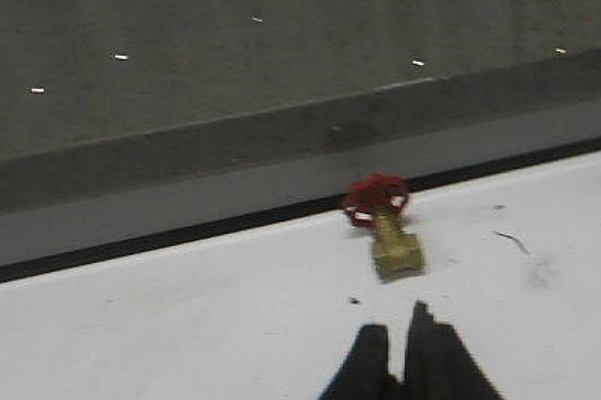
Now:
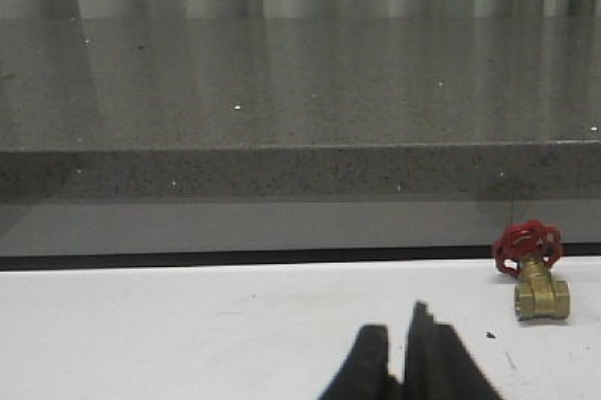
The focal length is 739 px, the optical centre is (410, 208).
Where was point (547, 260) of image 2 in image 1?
[396, 209]
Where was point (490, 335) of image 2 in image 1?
[354, 301]
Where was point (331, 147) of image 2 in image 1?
[152, 133]
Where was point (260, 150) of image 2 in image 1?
[74, 150]
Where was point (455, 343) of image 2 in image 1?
on the gripper
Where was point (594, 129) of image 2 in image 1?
[420, 64]
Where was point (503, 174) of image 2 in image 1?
[339, 127]
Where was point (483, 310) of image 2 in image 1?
[343, 272]
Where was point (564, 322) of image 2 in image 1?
[420, 271]
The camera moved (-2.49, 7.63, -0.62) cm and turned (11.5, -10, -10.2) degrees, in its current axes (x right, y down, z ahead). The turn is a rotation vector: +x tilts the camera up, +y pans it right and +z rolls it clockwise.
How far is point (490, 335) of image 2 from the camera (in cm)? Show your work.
In image 1: (354, 301)
Lens distortion: small
With the camera's turn undone = (354, 301) rotated by (-11.5, 10, 10.2) degrees = (453, 457)
Shift in y = 457 - 335 = 122 px
Pixels from centre = 457 - 208 = 249 px
Depth = (focal length * move down - pixels from centre * move ahead) / shift = (739 * 7.63 - 249 * (-0.62)) / 122 = (5638.57 - (-154.38)) / 122 = 5792.95 / 122 = 47.5 cm
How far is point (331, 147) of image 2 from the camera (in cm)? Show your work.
In image 1: (152, 133)
Lens distortion: small
With the camera's turn undone = (152, 133) rotated by (-11.5, 10, 10.2) degrees = (294, 250)
Shift in y = 250 - 147 = 103 px
Pixels from centre = 250 - 208 = 42 px
Depth = (focal length * move down - pixels from centre * move ahead) / shift = (739 * 7.63 - 42 * (-0.62)) / 103 = (5638.57 - (-26.04)) / 103 = 5664.61 / 103 = 55.0 cm
